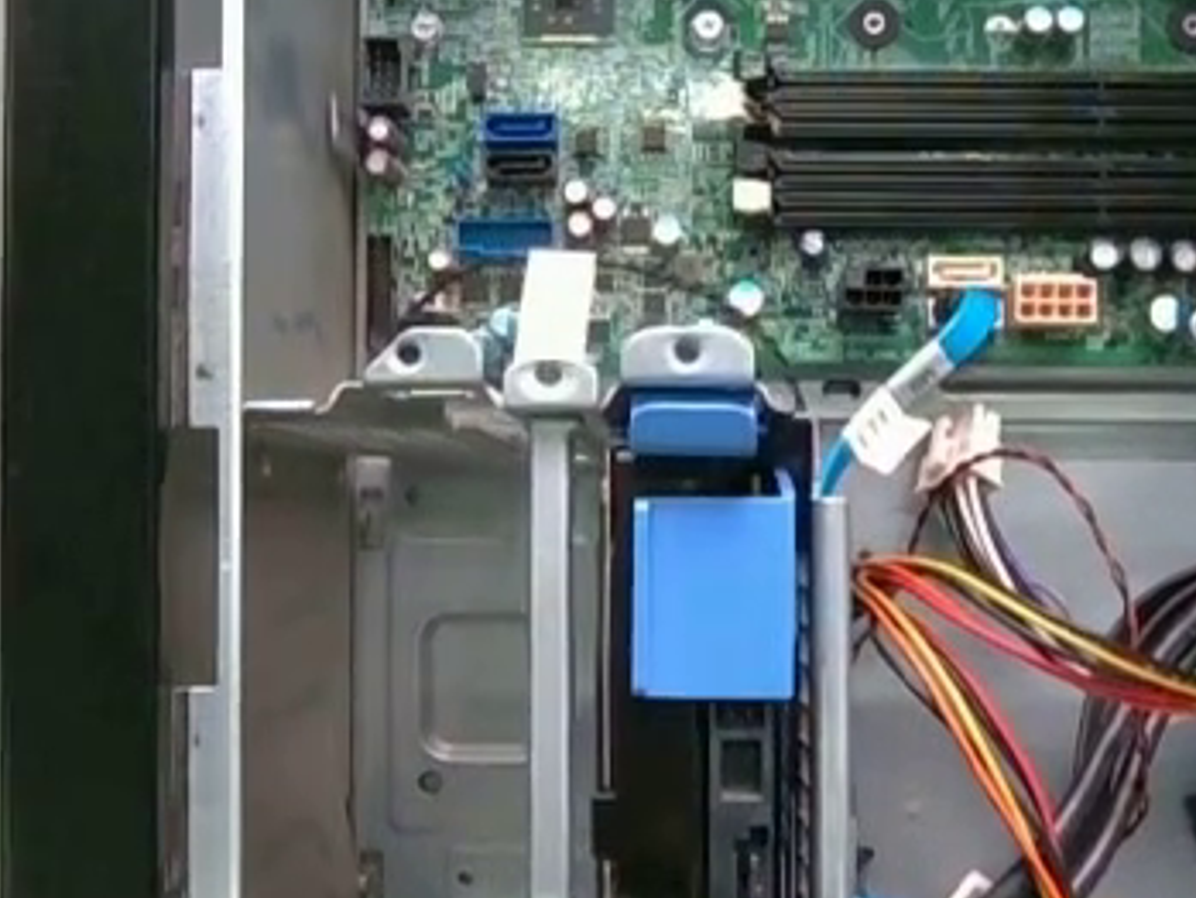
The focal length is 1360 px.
Edge to edge, the blue plastic latch seen at (711,560) spans twenty-one millimetres.
In camera coordinates, the motherboard has a depth of three hundred nineteen millimetres.
